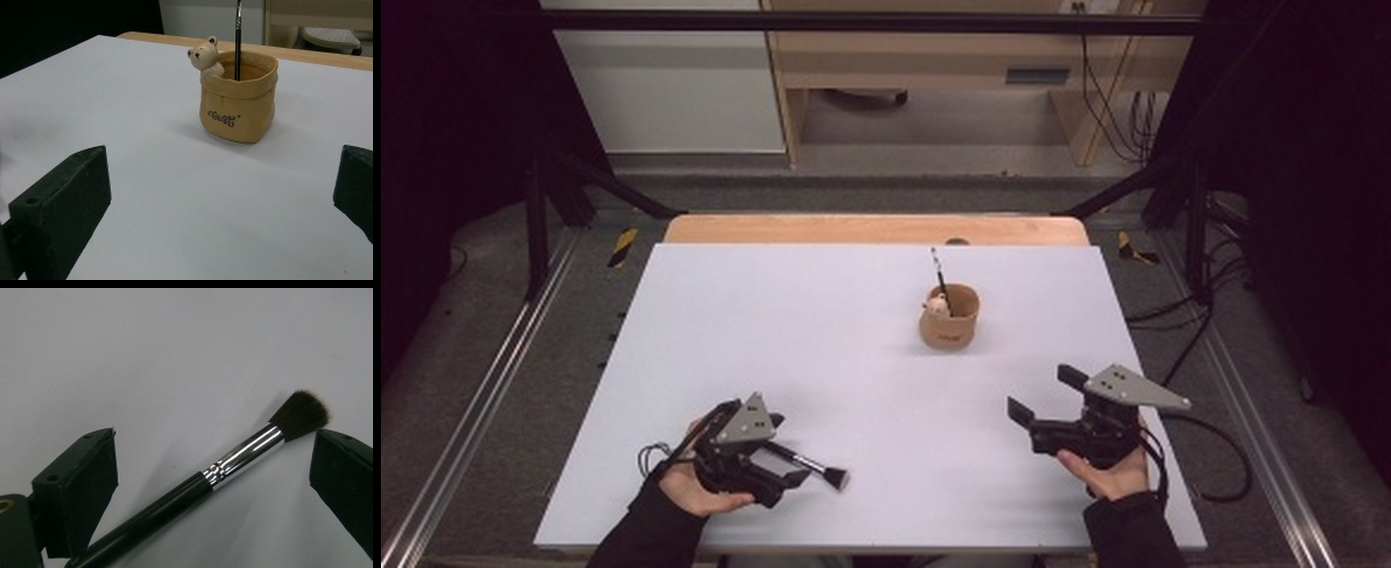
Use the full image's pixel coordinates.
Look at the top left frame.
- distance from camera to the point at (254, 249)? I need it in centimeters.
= 18.5
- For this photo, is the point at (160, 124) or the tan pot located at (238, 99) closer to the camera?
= tan pot located at (238, 99)
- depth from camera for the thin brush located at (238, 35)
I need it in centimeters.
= 27.5
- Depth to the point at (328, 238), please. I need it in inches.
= 7.2
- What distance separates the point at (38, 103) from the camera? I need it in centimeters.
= 42.8
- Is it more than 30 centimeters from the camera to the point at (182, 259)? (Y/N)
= N
